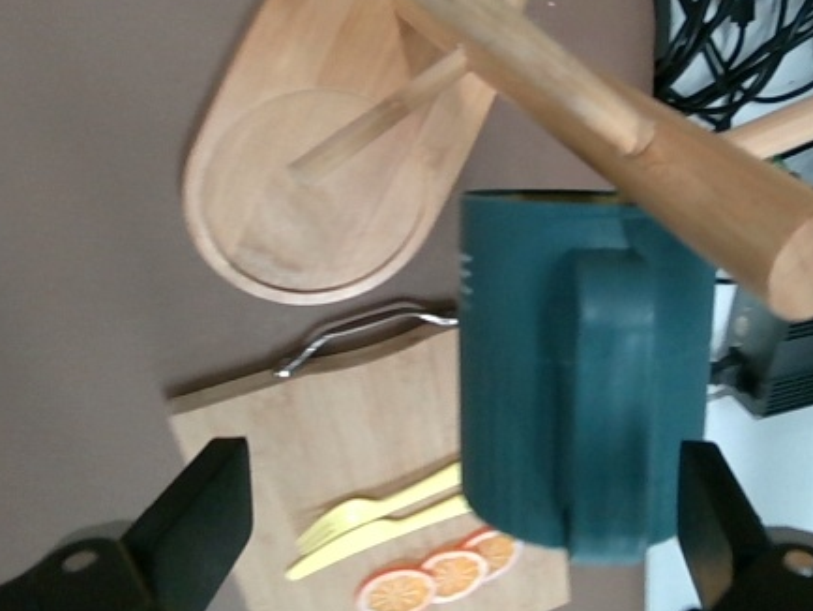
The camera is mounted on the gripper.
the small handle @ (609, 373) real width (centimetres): 2.1
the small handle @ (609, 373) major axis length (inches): 3.2
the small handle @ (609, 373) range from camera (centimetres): 17.2
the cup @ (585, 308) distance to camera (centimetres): 17.0
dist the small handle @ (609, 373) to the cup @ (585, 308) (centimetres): 1.7
